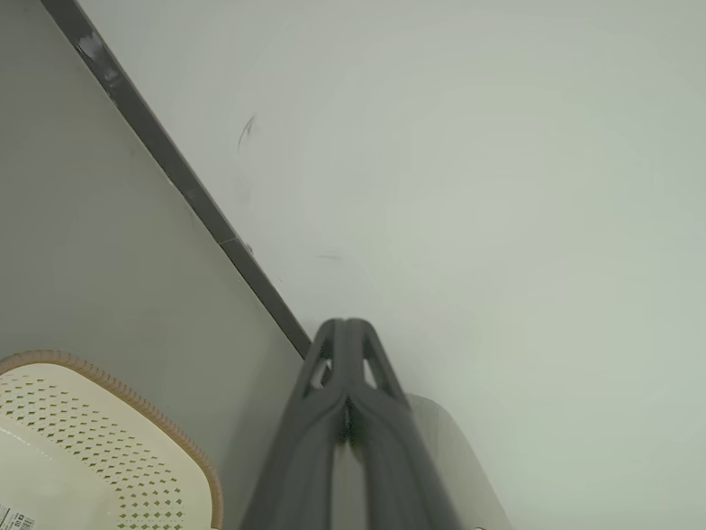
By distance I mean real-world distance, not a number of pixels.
how far apart pixel <349, 225> and pixel <83, 414>

503 mm

Depth of pixel <513, 388> from the viewer?

972 mm

Relative to the camera, is pixel <349, 225> farther off than pixel <645, 21>? (Y/N)

Y

Please give distance of pixel <513, 388> from pixel <61, 238>.

898 mm

I'd like to know which is nearer the camera: pixel <83, 414> or pixel <357, 4>.

pixel <83, 414>

How far away does pixel <557, 459> sit from the point where this was shot?

1097 mm

